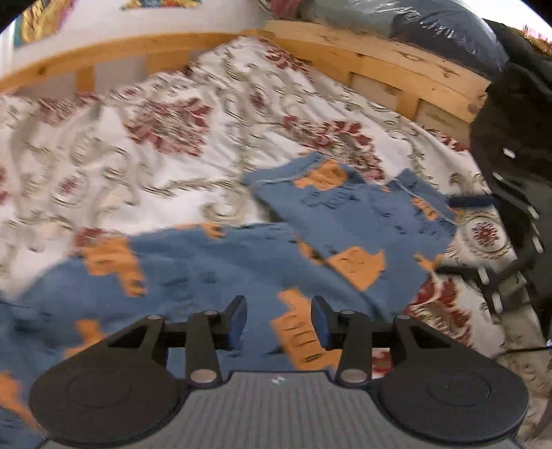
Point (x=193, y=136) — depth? 36.8 centimeters
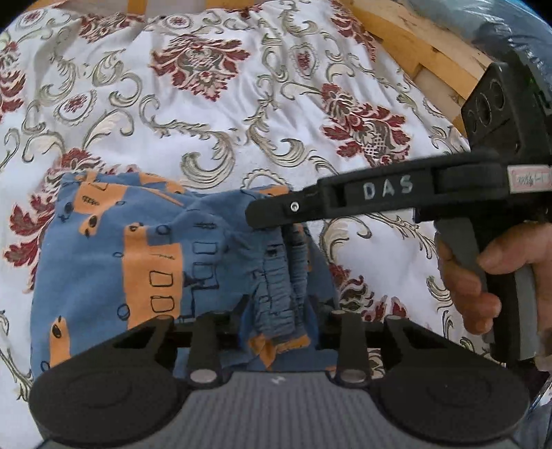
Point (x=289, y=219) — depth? 13.2 centimeters
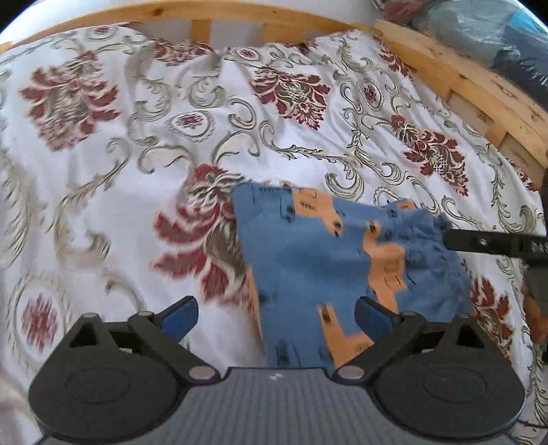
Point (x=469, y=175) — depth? 35.6 centimeters
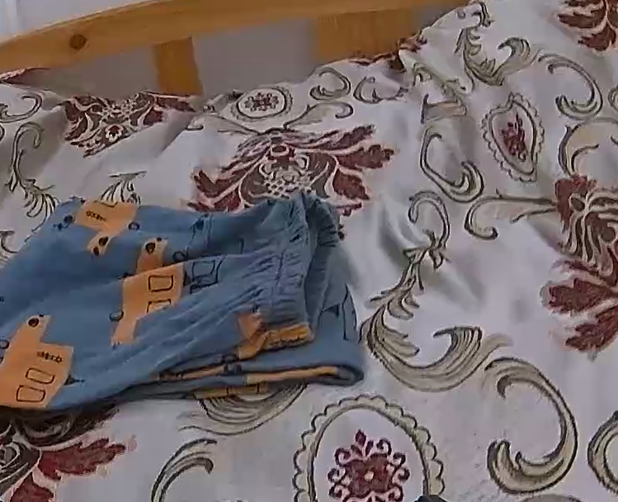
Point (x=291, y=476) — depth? 25.2 centimeters
